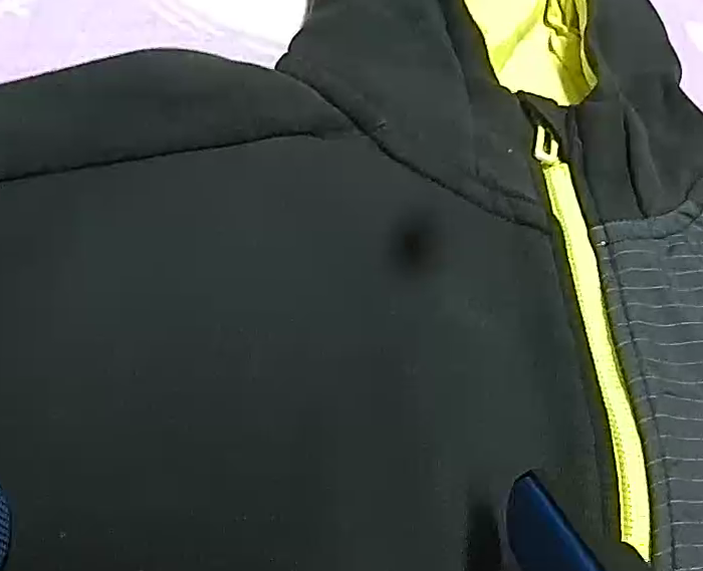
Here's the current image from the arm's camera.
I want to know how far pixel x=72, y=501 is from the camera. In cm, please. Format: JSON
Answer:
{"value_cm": 10.4}
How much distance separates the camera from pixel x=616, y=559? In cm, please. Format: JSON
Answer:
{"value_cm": 8.4}
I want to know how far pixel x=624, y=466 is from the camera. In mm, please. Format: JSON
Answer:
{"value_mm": 134}
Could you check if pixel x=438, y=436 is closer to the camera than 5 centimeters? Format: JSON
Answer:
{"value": false}
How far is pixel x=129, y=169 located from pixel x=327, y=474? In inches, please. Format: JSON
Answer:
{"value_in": 3.7}
